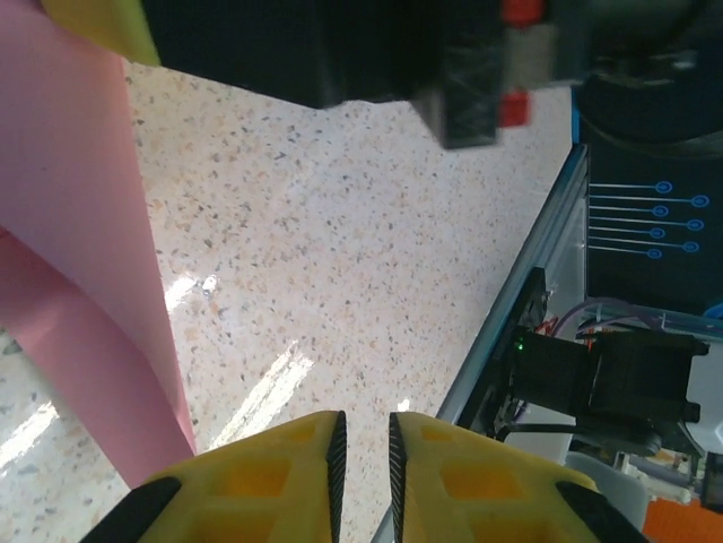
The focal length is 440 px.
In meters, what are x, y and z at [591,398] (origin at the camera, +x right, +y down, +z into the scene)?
(0.176, 0.098, 0.333)

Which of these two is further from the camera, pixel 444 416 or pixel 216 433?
pixel 444 416

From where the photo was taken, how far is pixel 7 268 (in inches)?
3.91

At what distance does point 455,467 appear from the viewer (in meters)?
0.069

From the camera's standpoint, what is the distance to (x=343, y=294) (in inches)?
7.99

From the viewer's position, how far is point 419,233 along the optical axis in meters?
0.250

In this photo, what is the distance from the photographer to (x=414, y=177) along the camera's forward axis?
0.236 m

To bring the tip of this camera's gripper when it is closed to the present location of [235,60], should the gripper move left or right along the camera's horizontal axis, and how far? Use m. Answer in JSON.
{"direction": "left", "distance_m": 0.025}

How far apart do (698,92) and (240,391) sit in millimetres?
160

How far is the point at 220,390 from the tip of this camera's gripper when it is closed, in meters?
0.080

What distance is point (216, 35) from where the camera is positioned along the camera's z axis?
79 mm

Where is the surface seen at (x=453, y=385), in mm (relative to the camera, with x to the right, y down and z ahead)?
(69, 85, 328)

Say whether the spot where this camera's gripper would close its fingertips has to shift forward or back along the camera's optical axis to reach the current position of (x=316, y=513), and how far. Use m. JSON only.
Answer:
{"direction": "back", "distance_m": 0.034}

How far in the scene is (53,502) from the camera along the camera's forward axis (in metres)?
0.116

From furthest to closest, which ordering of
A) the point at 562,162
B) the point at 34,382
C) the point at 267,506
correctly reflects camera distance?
the point at 562,162 → the point at 34,382 → the point at 267,506

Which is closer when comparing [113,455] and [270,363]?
[113,455]

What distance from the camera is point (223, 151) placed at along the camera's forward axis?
0.140 metres

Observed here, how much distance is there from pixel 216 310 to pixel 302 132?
0.239 feet

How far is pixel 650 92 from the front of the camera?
0.102 metres

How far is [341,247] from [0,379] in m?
0.126

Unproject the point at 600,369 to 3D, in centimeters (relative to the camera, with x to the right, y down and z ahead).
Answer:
(18.4, 7.6, 33.6)

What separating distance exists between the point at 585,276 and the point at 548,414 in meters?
0.354

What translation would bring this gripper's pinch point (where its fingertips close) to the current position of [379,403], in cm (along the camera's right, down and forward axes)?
(0.9, 3.9, 15.1)

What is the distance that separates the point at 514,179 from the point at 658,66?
27.4cm

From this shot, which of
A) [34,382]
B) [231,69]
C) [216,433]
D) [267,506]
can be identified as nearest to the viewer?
[267,506]

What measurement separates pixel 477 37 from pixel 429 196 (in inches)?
7.65

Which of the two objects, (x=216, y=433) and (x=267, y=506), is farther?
(x=216, y=433)
